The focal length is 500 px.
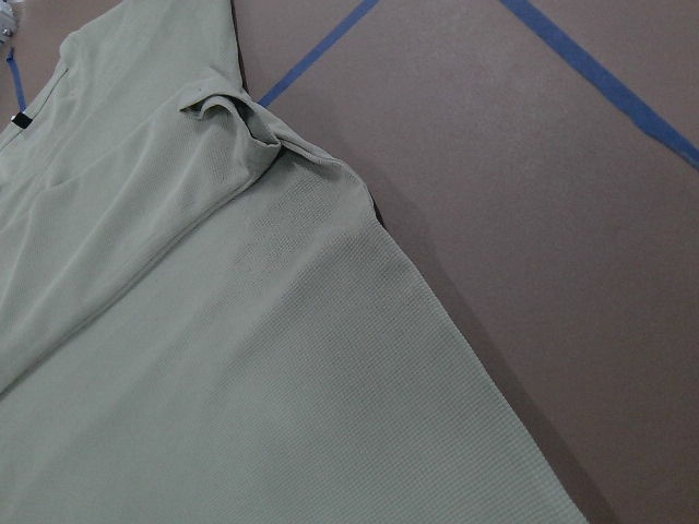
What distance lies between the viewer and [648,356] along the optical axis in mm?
213

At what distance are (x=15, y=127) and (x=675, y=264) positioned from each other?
0.610 m

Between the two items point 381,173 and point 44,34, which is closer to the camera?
point 381,173

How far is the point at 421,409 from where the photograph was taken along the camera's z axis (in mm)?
251

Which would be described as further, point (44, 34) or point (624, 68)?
point (44, 34)

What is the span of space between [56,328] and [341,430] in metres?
0.268

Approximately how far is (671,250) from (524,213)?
0.215 feet

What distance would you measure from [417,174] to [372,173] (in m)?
0.030

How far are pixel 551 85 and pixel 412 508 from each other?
224 mm

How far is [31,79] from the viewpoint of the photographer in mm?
552

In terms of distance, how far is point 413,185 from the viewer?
289 millimetres

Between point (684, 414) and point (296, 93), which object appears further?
point (296, 93)

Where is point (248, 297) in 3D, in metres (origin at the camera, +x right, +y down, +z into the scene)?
(-0.066, 0.024, 0.323)

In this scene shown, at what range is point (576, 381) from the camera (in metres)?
0.224

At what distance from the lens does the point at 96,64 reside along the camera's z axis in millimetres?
492

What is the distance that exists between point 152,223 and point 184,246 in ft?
0.121

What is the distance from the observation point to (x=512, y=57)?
0.916ft

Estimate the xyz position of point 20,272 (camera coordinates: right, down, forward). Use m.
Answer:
(-0.296, 0.011, 0.452)

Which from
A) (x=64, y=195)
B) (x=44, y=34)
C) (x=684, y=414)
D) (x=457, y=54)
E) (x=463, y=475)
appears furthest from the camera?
(x=44, y=34)

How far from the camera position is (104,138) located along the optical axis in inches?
17.80

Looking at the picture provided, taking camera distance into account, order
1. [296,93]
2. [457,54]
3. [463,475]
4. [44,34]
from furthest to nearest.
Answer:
[44,34]
[296,93]
[457,54]
[463,475]

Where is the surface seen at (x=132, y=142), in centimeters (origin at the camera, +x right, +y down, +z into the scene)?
(-18.5, -10.0, 42.8)

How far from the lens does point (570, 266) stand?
23.7 cm
